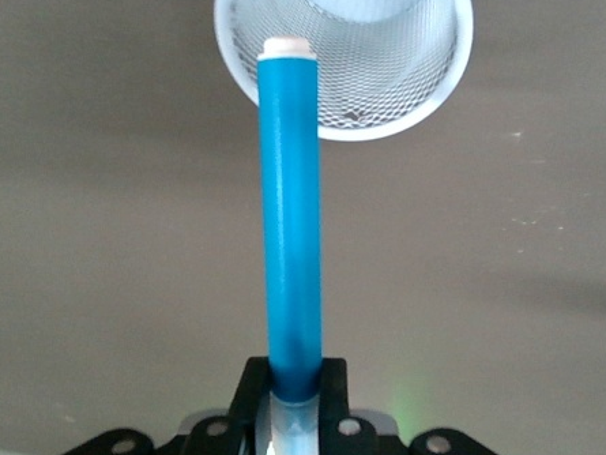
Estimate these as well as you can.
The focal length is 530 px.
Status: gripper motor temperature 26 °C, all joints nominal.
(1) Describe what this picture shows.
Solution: A black gripper holds a blue cylindrical object with a white end above a plain grayish-brown surface, near a round white mesh container.
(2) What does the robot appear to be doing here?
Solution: It seems to be moving a held item toward a round mesh container, perhaps to put it inside.
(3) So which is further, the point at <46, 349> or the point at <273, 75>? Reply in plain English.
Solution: I'd go with the point at <46, 349>.
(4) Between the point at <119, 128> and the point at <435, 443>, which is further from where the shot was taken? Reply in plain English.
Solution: The point at <119, 128> is more distant.
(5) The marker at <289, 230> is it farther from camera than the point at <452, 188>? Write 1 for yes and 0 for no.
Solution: 0
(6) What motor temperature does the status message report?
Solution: The reported gripper motor temperature is 26 °C.
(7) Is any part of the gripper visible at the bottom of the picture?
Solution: Yes, its black fingers can be seen there.
